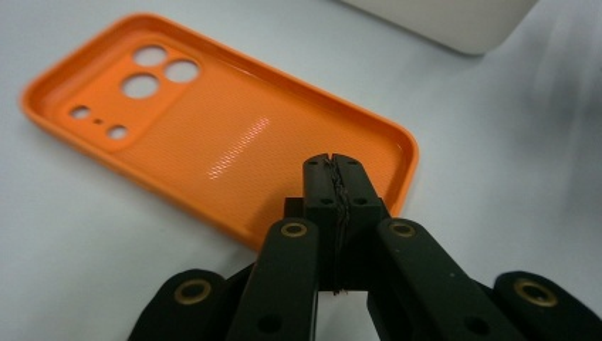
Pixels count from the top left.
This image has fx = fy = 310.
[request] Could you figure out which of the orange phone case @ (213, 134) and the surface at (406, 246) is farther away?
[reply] The orange phone case @ (213, 134).
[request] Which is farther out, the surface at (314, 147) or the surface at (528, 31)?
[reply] The surface at (528, 31) is farther.
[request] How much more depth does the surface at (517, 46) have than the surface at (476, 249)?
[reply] The surface at (517, 46) sits 67 millimeters further back.
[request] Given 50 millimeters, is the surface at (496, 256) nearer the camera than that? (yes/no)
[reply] No
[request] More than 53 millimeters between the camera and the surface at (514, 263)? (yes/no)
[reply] Yes
